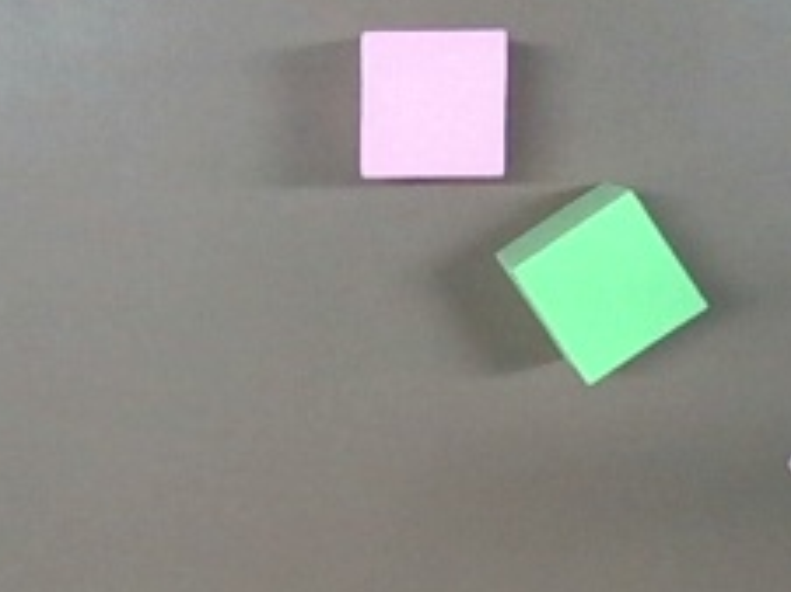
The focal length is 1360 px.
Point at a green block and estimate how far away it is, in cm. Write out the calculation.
Pixel: (596, 267)
Edges: (539, 322), (664, 238)
Span in pixels = sqrt((664 - 539)**2 + (322 - 238)**2) = 151 px
Real span ~ 6.3 cm
Depth = focal length * real span / span in pixels = 1360 * 6.3 / 151 = 56.7 cm
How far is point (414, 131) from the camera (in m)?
0.566
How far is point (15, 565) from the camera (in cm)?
66.2
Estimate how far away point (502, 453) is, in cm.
64.8
